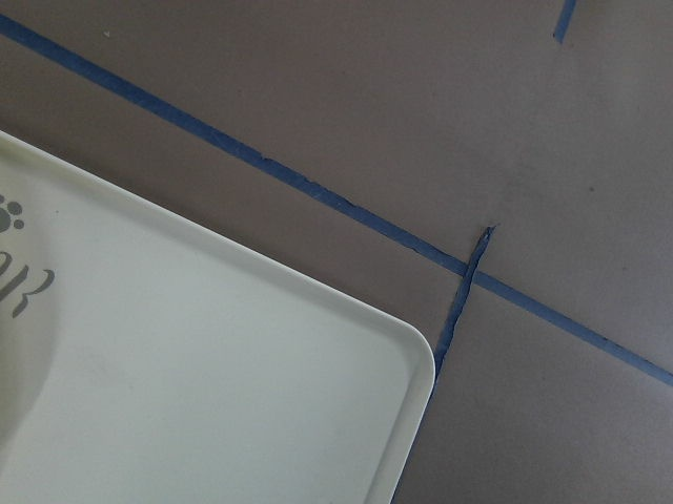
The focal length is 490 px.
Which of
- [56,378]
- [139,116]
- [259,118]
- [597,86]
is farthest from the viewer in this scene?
[597,86]

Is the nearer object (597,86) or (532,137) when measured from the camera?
(532,137)

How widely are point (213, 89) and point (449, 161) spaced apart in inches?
6.60

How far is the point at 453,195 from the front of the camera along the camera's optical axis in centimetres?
35.1

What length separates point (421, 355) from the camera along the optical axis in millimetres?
328

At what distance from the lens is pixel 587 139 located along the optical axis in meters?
0.40

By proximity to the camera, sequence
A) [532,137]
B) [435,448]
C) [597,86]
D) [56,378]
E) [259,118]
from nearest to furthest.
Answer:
[56,378] < [259,118] < [435,448] < [532,137] < [597,86]

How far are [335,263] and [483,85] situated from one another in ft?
0.58

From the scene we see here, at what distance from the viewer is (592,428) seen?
0.38m

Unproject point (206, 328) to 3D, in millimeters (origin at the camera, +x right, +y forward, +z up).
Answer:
(-76, 287, -43)

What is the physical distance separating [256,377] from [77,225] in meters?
0.13

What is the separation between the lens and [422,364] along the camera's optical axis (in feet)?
1.08

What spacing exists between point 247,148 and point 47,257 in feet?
0.42

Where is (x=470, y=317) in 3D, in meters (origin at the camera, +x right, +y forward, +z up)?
(0.096, 0.351, -0.045)

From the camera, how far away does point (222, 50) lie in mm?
300

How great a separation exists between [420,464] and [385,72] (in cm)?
26.9

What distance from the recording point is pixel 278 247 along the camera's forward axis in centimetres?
30.5

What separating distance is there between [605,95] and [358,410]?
1.069ft

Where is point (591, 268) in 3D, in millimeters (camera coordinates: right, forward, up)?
(203, 391, -11)

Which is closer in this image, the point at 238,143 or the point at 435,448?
the point at 238,143

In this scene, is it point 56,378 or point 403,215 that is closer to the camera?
point 56,378

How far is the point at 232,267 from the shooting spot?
294mm

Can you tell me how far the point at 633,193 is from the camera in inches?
16.18
